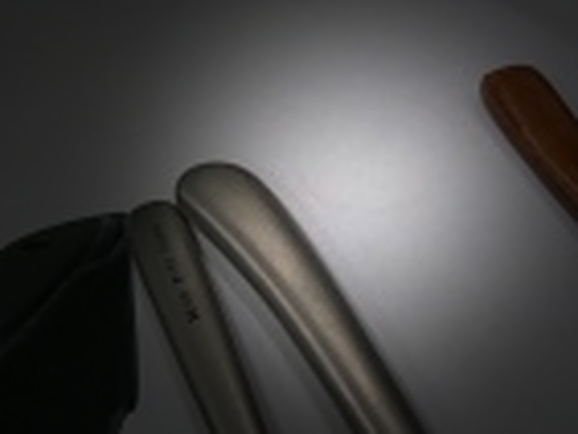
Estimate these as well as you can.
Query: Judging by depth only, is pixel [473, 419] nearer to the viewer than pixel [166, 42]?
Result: yes
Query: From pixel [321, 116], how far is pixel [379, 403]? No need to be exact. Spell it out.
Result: eighty-two millimetres
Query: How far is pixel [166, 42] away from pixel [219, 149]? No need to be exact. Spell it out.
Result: forty-eight millimetres
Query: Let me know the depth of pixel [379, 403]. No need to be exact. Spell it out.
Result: one hundred sixty-two millimetres
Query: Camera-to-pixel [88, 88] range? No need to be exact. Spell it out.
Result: two hundred thirty-nine millimetres
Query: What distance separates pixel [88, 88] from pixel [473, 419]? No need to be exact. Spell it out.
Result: one hundred thirty-six millimetres
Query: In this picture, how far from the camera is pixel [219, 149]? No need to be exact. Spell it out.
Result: two hundred sixteen millimetres
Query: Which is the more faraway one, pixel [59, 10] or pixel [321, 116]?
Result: pixel [59, 10]
